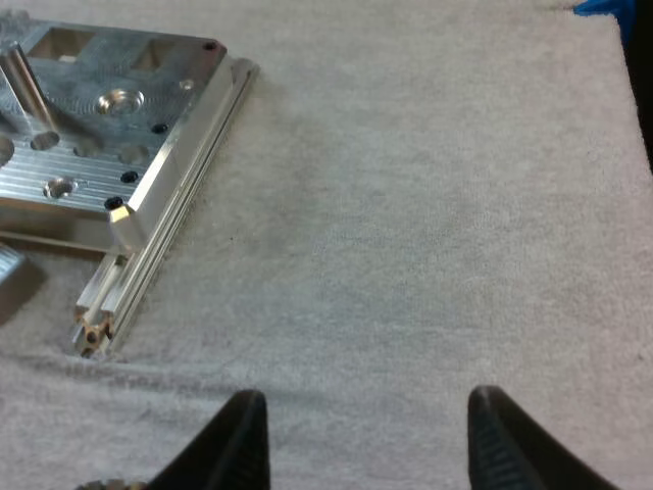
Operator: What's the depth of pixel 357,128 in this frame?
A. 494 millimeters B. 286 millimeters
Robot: A
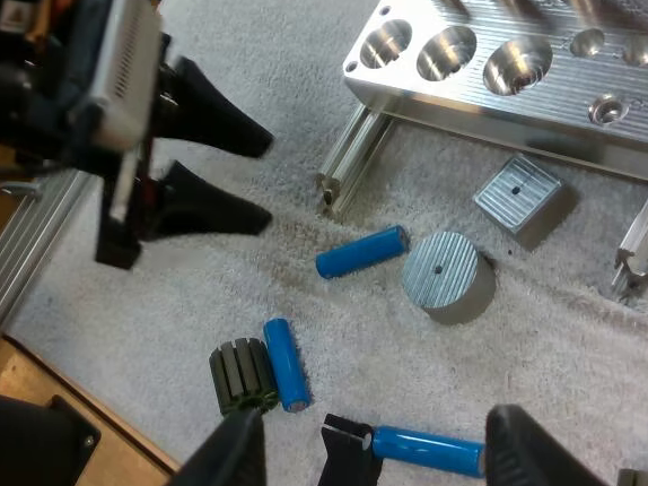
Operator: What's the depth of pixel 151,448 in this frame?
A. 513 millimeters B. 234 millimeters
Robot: A
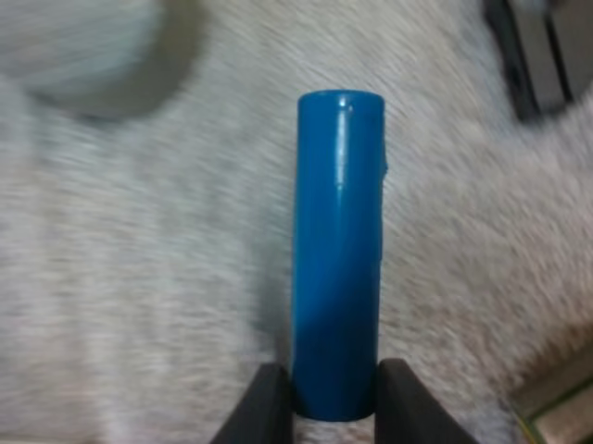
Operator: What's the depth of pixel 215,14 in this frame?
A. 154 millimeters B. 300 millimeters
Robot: A
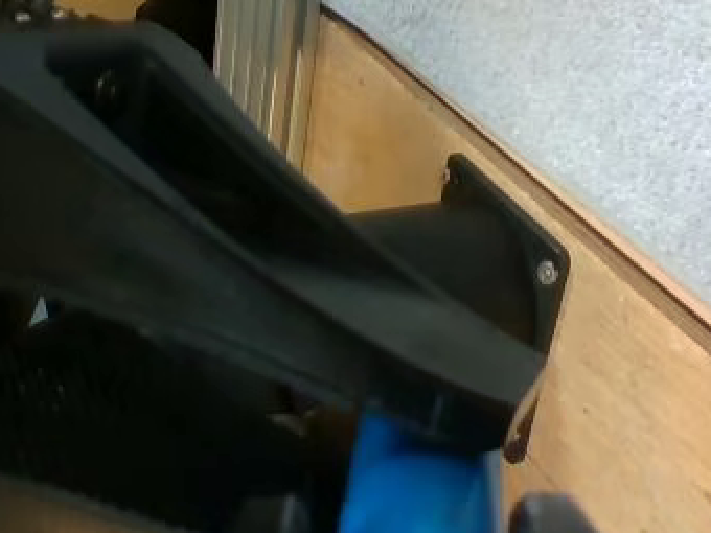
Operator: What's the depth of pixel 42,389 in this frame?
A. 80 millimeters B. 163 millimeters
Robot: B
